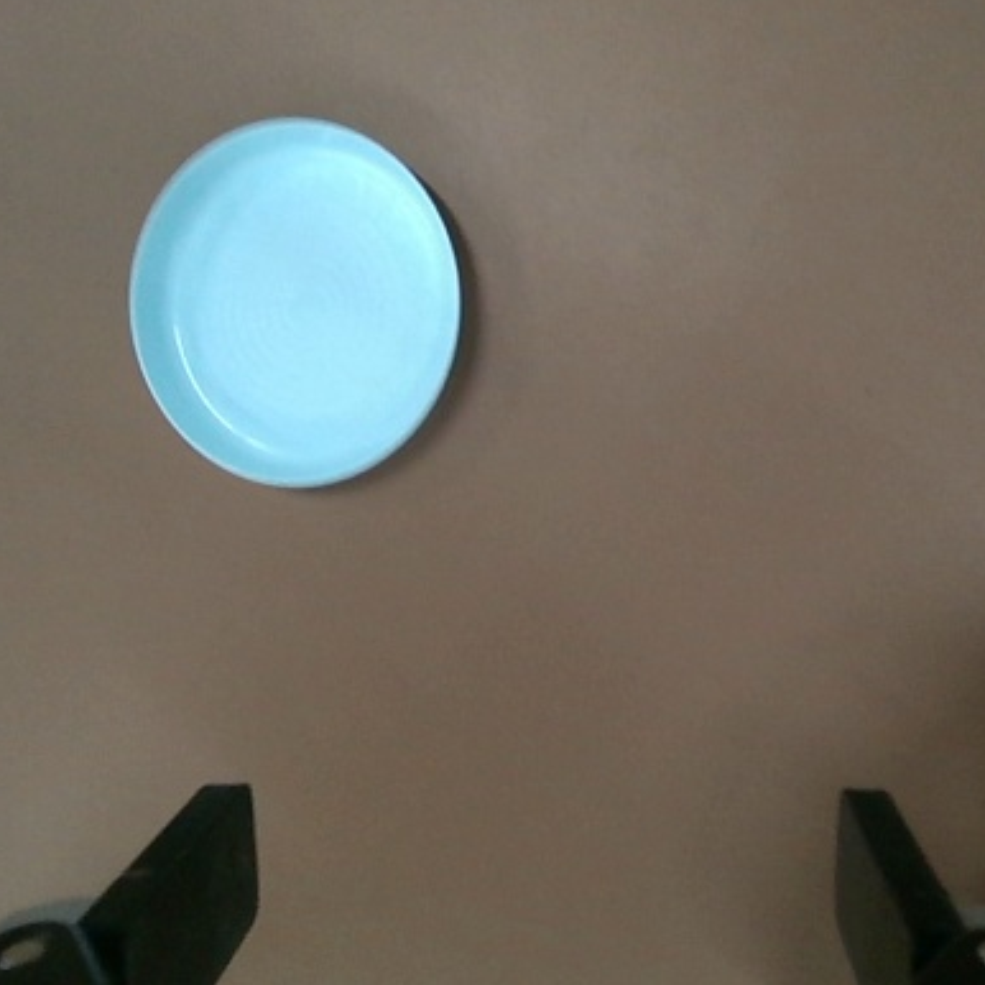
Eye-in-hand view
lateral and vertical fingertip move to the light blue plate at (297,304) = Left: 0.15 meters and up: 0.12 meters
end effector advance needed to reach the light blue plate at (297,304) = 0.37 meters
